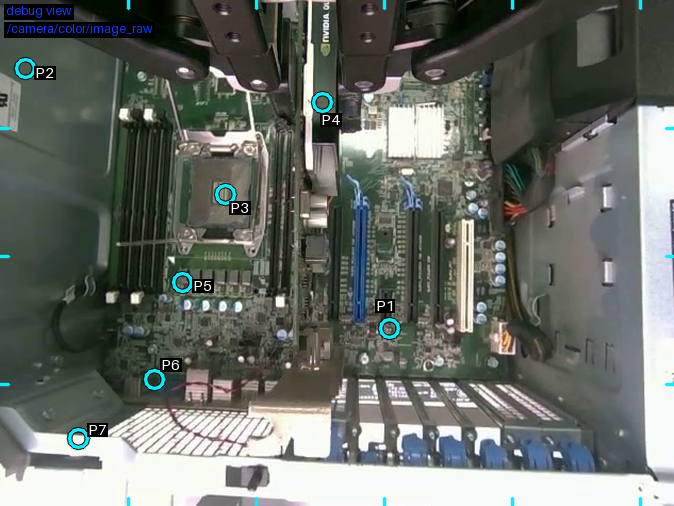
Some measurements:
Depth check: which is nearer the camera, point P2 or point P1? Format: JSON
{"estimate": "point P2"}
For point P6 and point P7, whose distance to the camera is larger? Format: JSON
{"estimate": "point P6"}
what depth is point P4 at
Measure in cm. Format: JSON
{"estimate_cm": 12.8}
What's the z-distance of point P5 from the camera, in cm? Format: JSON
{"estimate_cm": 33.6}
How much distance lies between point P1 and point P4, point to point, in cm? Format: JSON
{"estimate_cm": 23.4}
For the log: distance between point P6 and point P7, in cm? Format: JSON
{"estimate_cm": 13.5}
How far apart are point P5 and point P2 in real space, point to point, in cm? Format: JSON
{"estimate_cm": 17.2}
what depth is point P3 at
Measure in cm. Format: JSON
{"estimate_cm": 34.2}
